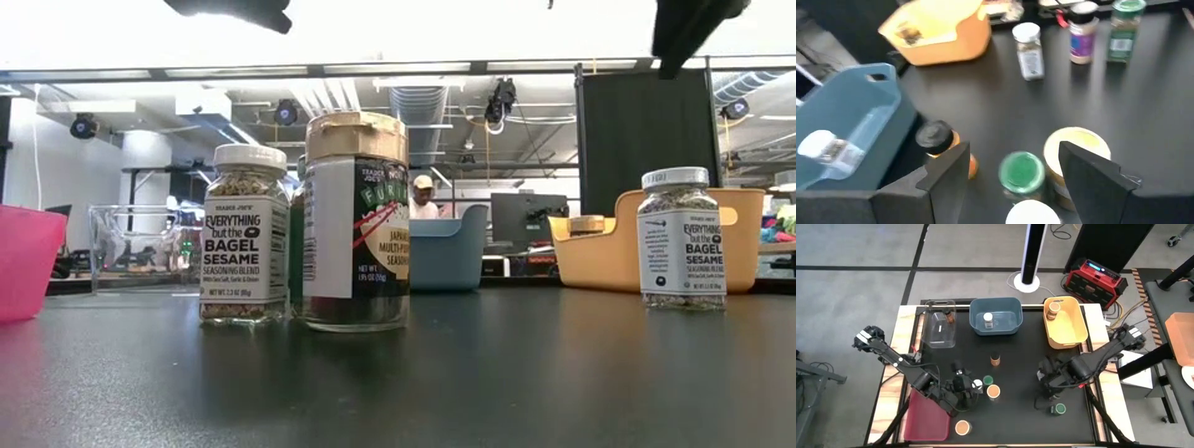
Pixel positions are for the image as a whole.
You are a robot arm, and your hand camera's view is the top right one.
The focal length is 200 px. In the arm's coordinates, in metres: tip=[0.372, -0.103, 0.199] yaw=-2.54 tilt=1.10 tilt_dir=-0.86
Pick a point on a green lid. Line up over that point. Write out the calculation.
Green lid: pixel (1020, 171)
Spot straight below the gripper: (1032, 206)
Gap right in the picture ≈ -0.007 m
Gap up in the picture ≈ 0.034 m
Picture right, in the arm's axes = (cos(yaw), sin(yaw)) = (cos(-2.54), sin(-2.54)) = (-0.824, -0.566)
Picture up, in the arm's axes = (-sin(yaw), cos(yaw)) = (0.566, -0.824)
Move = gap right * picture right + gap up * picture up = -0.007 * (-0.824, -0.566) + 0.034 * (0.566, -0.824) = (0.025, -0.024) m
Target = tip + move = (0.372, -0.103) + (0.025, -0.024) = (0.397, -0.127) m
Length of the move = sqrt(0.025^2 + (-0.024)^2) = 0.035 m
Lined up to begin with (within 0.02 m)? 0.035 >= 0.02, so no
